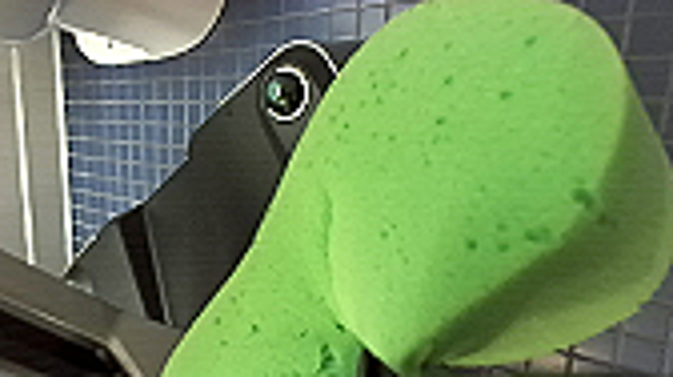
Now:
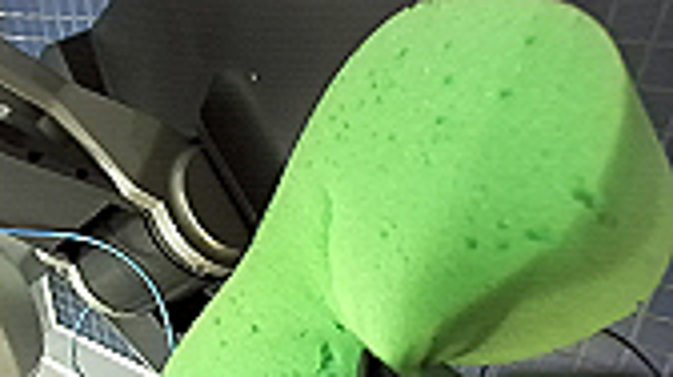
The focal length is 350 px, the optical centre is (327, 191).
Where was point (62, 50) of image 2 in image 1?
[120, 228]
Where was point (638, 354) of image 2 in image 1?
out of view
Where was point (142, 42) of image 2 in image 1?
[184, 229]
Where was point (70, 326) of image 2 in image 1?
out of view
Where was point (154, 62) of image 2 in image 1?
[192, 248]
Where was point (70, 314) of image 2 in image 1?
out of view
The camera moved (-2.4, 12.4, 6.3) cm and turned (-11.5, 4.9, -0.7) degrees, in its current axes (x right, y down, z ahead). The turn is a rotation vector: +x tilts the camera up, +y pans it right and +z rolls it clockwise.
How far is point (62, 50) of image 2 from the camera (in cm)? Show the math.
Same point in image 1: (120, 228)
Lens distortion: small
Without the rotation = (120, 228) rotated by (11.5, -4.9, 0.7) degrees = (77, 155)
Disparity in y = 155 - 50 = 105 px
Pixels from centre = 155 - 191 = -36 px
Depth = (focal length × move down - pixels from centre × move ahead) / disparity = (350 × 12.4 - (-36) × 6.3) / 105 = (4340 - (-226.8)) / 105 = 4566.8 / 105 = 43.5 cm
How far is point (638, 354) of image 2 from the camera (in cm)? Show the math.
Same point in image 1: out of view, so can't triangulate
Estimated depth ≈ 53.0 cm
